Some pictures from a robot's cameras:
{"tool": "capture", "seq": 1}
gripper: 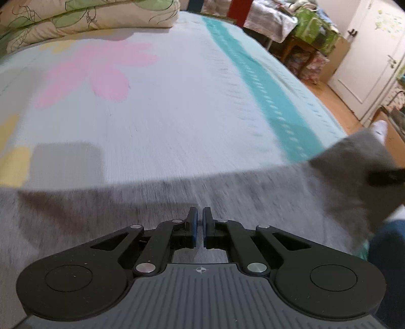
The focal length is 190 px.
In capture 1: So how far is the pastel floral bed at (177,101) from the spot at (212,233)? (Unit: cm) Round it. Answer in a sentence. A string stretched from the pastel floral bed at (177,101) to the spot at (212,233) would measure 20 cm.
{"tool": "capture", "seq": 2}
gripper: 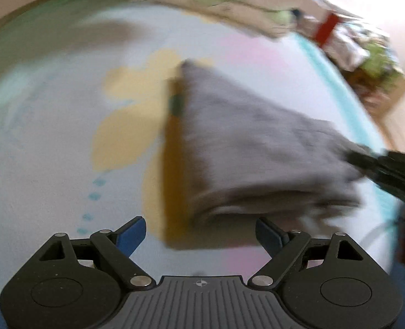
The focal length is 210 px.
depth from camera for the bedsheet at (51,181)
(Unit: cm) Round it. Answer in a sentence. The camera is separated from the bedsheet at (51,181) by 16 cm.
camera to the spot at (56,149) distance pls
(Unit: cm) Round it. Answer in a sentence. From the lens, the spot at (56,149) is about 18 cm away.
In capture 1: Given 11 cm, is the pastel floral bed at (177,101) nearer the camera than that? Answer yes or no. No.
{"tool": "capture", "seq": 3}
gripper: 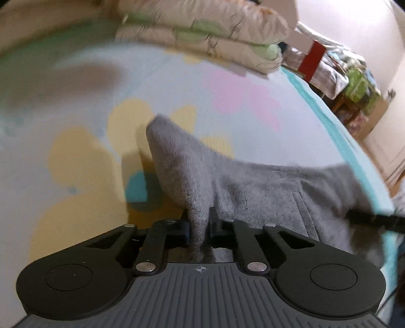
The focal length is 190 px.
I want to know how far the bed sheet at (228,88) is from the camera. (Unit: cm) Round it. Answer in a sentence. Relative to the camera, the bed sheet at (228,88) sits at a depth of 42 cm.
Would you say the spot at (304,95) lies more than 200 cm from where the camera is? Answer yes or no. No.
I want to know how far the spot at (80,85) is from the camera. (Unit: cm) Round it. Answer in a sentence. The distance from the camera to the spot at (80,85) is 26 cm.
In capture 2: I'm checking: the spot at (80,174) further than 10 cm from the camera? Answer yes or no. Yes.
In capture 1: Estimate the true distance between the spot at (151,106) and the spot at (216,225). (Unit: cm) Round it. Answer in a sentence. The Euclidean distance from the spot at (151,106) to the spot at (216,225) measures 18 cm.
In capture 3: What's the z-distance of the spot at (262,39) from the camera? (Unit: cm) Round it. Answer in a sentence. Along the camera's viewing axis, the spot at (262,39) is 52 cm out.
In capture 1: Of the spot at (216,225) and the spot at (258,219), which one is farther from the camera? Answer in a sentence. Between the spot at (258,219) and the spot at (216,225), the more distant from the lens is the spot at (258,219).
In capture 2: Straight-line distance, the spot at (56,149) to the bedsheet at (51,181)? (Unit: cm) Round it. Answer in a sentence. Measured point to point, the spot at (56,149) and the bedsheet at (51,181) are 4 cm apart.
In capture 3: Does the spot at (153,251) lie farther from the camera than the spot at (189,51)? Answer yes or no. No.
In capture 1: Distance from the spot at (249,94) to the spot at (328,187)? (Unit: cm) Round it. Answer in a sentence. The distance of the spot at (328,187) from the spot at (249,94) is about 20 cm.
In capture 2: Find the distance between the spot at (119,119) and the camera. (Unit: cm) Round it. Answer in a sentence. The estimated depth of the spot at (119,119) from the camera is 23 cm.
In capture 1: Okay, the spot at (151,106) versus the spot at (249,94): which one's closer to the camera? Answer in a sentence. Of the spot at (249,94) and the spot at (151,106), the one nearer the lens is the spot at (151,106).
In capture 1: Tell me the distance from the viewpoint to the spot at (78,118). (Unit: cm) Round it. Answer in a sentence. The distance from the camera to the spot at (78,118) comes out to 18 cm.
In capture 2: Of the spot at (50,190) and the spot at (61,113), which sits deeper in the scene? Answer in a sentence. From the camera's viewpoint, the farther of the spot at (50,190) and the spot at (61,113) is the spot at (61,113).
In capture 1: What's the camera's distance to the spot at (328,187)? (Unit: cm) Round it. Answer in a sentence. Seen from the camera, the spot at (328,187) lies at a depth of 21 cm.
